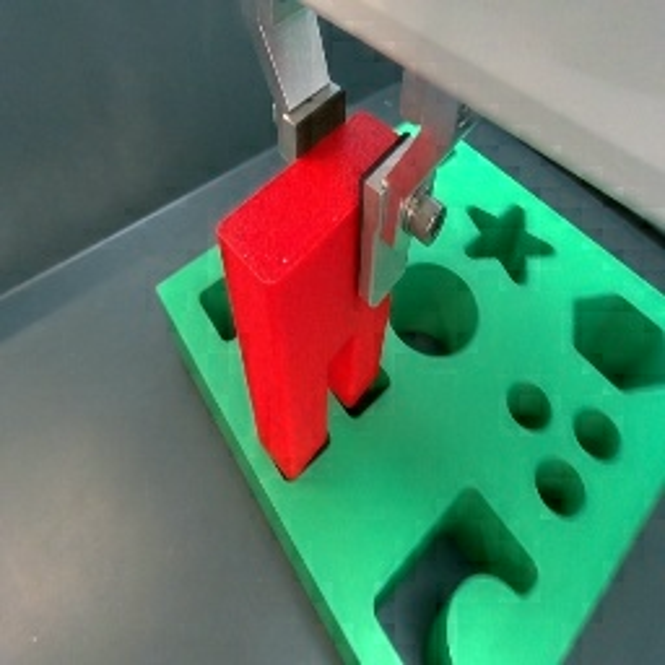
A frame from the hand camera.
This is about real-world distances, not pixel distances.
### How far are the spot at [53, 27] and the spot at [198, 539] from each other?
Approximately 25 cm

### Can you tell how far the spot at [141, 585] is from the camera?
Approximately 21 cm

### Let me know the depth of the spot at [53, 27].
Approximately 25 cm

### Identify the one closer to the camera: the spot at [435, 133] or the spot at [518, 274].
The spot at [435, 133]

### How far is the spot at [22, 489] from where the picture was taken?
Approximately 23 cm

